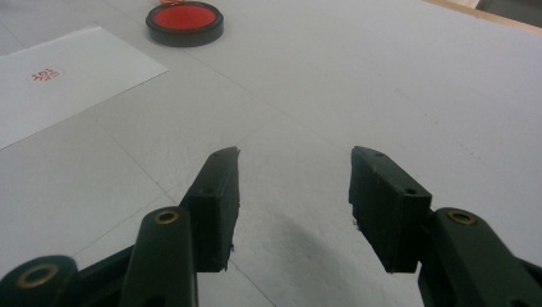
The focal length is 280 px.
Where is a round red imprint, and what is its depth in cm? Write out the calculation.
Pixel: (183, 17)
Edges: (154, 17), (215, 17)
Span in pixels = 215 - 154 = 61 px
True span: about 5.5 cm
Distance from the camera = focal length * true span / span in pixels = 280 * 5.5 / 61 = 25.2 cm
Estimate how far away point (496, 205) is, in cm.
14.8
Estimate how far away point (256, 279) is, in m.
0.117
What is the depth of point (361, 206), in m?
0.090
